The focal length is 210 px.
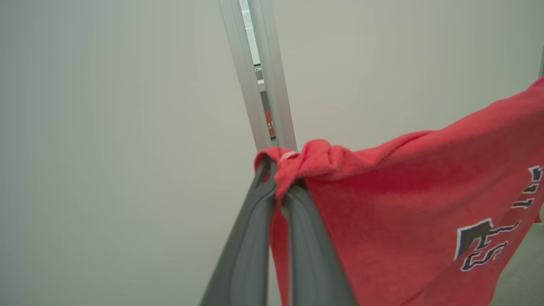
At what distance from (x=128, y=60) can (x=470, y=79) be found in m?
0.684

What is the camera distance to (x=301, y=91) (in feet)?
1.252

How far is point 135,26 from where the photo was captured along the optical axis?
28.6 centimetres

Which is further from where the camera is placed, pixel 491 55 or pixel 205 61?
pixel 491 55

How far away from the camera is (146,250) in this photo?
37.4 cm

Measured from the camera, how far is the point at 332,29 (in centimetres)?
36.0

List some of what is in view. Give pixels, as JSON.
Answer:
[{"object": "red garment", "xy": [403, 204]}]

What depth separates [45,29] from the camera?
25.4 centimetres

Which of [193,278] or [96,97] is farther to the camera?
[193,278]

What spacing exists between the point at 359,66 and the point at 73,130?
0.487 meters

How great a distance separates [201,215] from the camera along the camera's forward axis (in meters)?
0.388

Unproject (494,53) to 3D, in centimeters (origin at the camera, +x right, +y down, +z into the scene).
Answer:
(51.2, -21.3, 44.6)

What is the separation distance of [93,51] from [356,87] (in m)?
0.433

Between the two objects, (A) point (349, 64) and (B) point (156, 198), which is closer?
(B) point (156, 198)

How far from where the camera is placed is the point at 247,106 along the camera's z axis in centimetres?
35.7

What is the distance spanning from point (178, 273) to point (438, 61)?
693 mm

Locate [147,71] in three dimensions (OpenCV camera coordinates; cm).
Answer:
(-18.5, -11.3, 30.5)

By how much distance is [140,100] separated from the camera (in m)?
0.312
